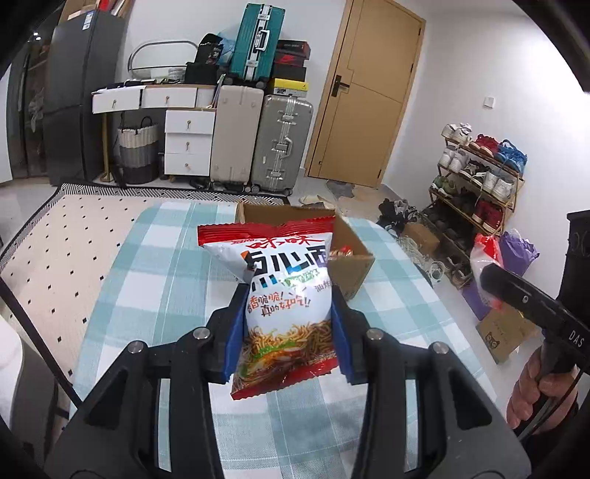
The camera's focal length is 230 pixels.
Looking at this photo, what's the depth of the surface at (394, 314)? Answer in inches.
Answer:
18.2 inches
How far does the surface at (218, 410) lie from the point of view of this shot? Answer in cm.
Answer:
23.5 centimetres
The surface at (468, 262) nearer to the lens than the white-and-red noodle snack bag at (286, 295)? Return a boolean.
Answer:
false
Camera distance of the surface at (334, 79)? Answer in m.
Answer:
2.398 metres
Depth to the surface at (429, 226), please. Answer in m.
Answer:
2.007 metres
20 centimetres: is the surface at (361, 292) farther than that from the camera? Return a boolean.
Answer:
true
